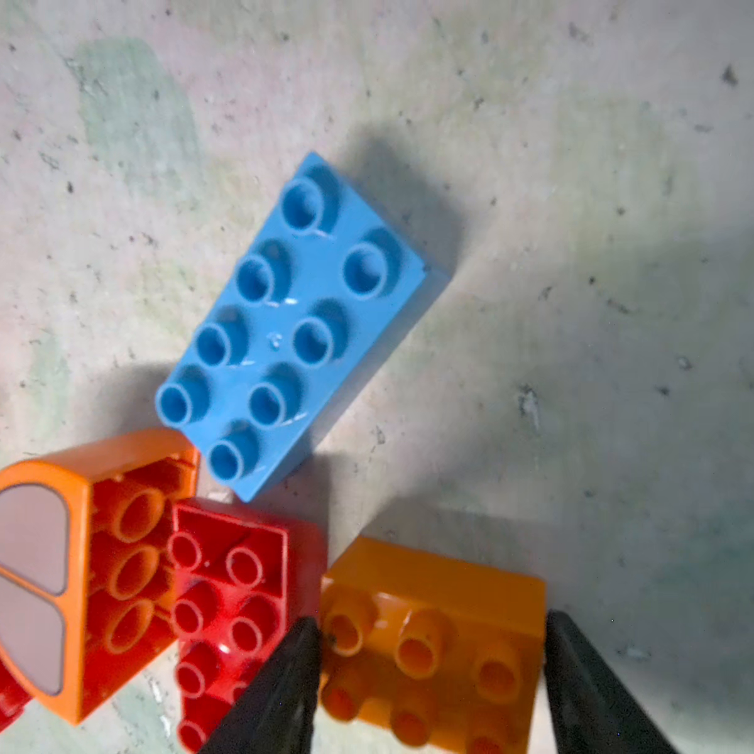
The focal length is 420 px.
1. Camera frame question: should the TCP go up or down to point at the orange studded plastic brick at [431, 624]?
up
